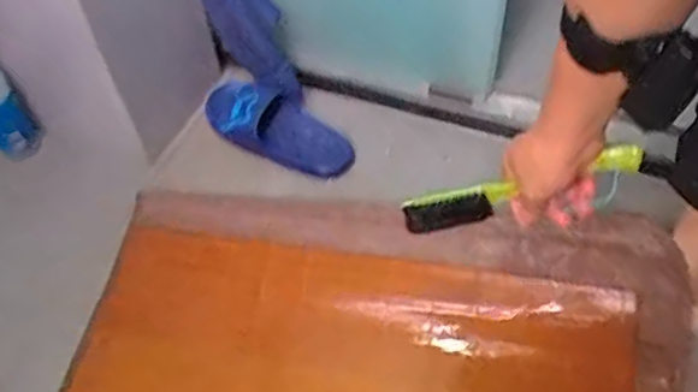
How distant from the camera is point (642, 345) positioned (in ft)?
2.655

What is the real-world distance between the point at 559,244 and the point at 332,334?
31.6 centimetres

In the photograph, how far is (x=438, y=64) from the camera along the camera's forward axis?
1.050 m

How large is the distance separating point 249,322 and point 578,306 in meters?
0.423

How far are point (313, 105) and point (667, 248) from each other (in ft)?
1.906

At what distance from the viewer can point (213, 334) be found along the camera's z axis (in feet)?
2.985

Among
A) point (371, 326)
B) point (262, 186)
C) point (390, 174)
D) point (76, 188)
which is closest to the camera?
point (371, 326)

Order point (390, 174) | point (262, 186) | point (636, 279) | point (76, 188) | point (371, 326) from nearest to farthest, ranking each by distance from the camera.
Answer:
point (636, 279) → point (371, 326) → point (390, 174) → point (76, 188) → point (262, 186)

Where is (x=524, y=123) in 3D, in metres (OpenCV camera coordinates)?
(0.279, -0.116, 1.092)

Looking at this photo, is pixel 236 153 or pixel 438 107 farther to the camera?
pixel 236 153

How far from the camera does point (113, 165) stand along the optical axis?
4.074 feet

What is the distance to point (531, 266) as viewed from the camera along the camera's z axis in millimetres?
861

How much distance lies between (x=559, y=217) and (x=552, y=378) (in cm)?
29.1

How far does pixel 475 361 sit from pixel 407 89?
451mm

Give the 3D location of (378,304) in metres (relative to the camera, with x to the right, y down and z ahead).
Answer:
(0.040, 0.147, 0.923)

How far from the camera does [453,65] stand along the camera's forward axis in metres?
1.052

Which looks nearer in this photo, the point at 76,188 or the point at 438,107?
the point at 438,107

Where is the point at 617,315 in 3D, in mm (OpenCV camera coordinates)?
(322, 143, 819)

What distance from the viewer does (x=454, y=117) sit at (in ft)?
3.721

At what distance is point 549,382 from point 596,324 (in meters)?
0.091

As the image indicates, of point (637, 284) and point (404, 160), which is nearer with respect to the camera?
point (637, 284)

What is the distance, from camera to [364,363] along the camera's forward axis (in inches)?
35.18

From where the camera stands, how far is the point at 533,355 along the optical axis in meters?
0.845
